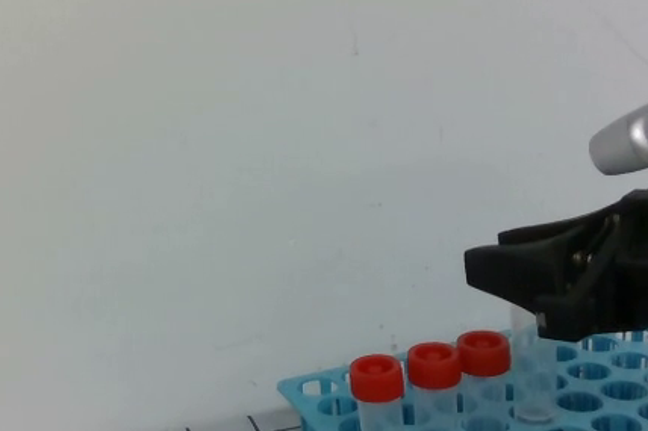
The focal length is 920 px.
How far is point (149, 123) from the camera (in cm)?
60.7
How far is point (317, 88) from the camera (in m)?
0.627
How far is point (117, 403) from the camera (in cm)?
65.3
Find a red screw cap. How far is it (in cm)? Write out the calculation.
Pixel: (374, 374)
Edges: (350, 378), (403, 378)
Apparent size = 403 − 350 = 53 px
Actual size ≈ 2.9 cm
Depth = focal length × actual size / apparent size = 920 × 2.9 / 53 = 50.3 cm
